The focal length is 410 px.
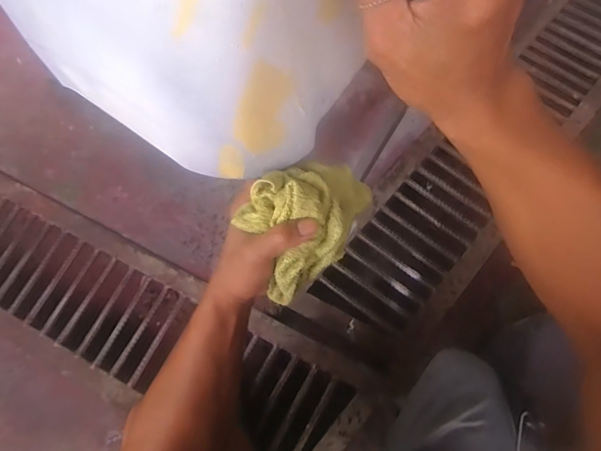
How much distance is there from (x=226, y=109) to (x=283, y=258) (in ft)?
0.438

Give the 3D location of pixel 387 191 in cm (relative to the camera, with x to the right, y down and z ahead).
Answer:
(21.6, -8.6, 102.8)

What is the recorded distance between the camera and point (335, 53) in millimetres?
305

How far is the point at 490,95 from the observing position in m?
0.246

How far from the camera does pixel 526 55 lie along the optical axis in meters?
1.202

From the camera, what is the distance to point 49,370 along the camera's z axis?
3.087 feet

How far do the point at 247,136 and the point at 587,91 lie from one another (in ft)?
3.983

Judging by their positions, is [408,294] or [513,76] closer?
[513,76]

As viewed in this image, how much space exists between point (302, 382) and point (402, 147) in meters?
0.639

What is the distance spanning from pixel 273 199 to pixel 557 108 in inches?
42.24

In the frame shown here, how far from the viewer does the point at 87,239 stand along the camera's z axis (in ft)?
3.393

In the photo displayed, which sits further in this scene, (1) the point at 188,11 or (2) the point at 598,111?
(2) the point at 598,111

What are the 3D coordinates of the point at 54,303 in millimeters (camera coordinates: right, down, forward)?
(-599, 189, 1003)

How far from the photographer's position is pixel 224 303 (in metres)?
0.385

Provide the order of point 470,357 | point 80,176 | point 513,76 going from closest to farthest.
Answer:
point 513,76 < point 470,357 < point 80,176

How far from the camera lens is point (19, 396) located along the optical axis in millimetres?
932

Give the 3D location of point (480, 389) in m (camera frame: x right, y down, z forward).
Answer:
(0.270, 0.246, 0.617)

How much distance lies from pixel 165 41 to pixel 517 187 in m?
0.241

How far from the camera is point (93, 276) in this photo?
1012 millimetres

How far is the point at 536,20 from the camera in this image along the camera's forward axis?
1.245 metres

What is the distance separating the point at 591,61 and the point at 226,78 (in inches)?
52.66

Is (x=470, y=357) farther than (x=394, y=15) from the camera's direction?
Yes

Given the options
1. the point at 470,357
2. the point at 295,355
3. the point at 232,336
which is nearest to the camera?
the point at 232,336
